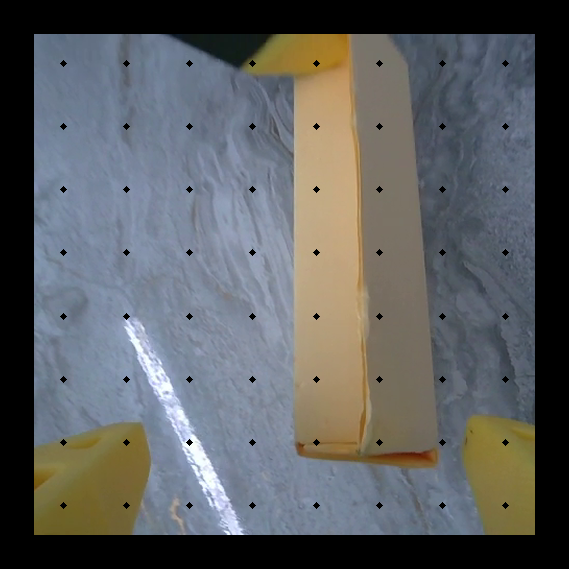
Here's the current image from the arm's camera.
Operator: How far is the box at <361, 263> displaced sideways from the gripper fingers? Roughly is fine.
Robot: Right by 17 mm
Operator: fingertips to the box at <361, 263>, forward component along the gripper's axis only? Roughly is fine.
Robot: About 42 mm
